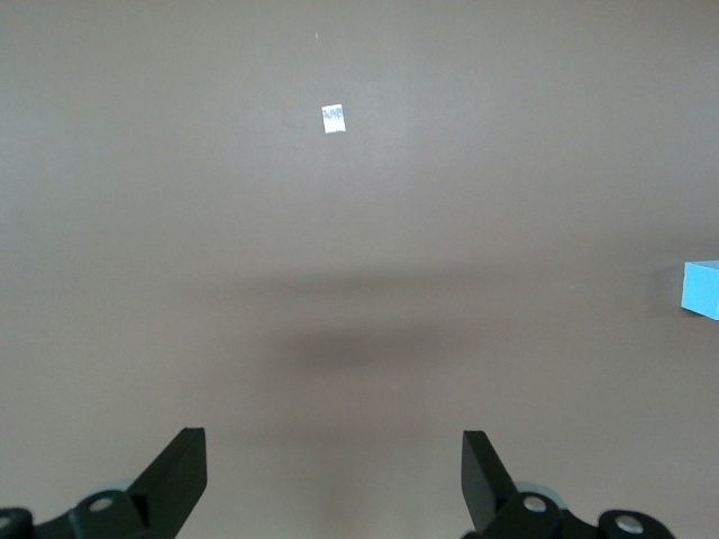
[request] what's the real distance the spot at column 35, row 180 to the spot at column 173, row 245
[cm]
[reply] 18.4
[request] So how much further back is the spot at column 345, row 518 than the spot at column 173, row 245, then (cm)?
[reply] 9.0
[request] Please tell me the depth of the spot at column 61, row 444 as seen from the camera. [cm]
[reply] 61.7
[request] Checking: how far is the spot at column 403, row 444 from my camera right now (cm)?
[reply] 61.3
